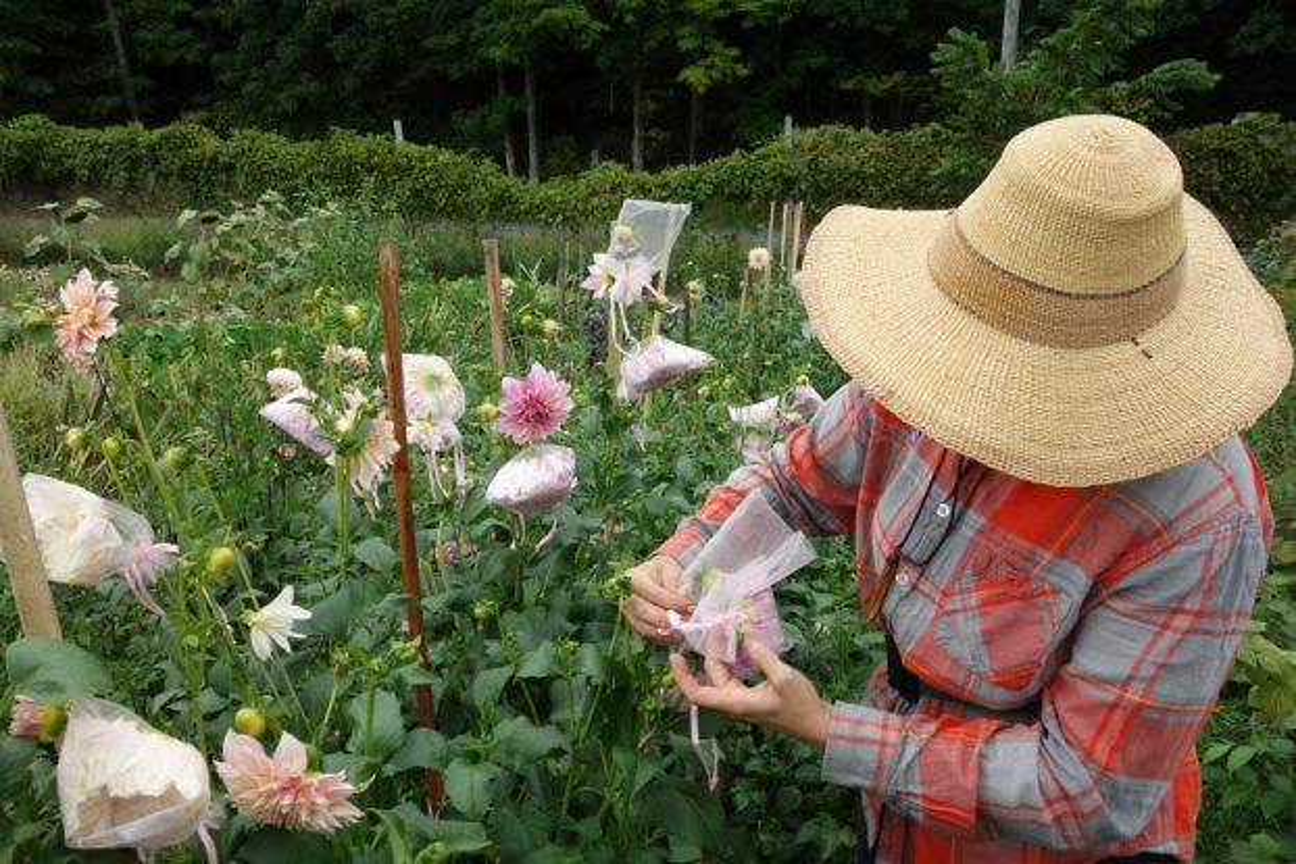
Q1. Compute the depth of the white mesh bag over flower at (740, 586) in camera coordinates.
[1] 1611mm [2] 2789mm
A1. [1]

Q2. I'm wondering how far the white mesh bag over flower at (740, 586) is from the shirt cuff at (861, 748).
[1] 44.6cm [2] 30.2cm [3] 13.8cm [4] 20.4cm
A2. [4]

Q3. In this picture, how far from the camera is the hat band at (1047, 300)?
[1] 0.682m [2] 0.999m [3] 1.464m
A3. [3]

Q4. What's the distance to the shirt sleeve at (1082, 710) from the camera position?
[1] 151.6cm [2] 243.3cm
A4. [1]

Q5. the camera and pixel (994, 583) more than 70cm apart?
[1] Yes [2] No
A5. [1]

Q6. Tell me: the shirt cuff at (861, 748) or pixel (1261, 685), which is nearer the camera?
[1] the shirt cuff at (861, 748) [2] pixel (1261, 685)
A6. [1]

